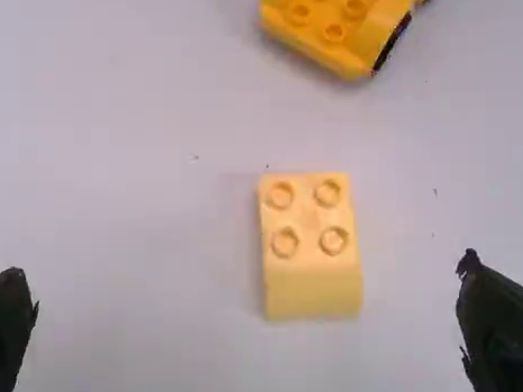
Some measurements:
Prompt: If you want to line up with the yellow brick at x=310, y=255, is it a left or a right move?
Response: right

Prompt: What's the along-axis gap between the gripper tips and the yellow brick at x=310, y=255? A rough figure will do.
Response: ~4 centimeters

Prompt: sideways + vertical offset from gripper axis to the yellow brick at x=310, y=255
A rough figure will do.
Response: 2 centimeters to the right / 3 centimeters down

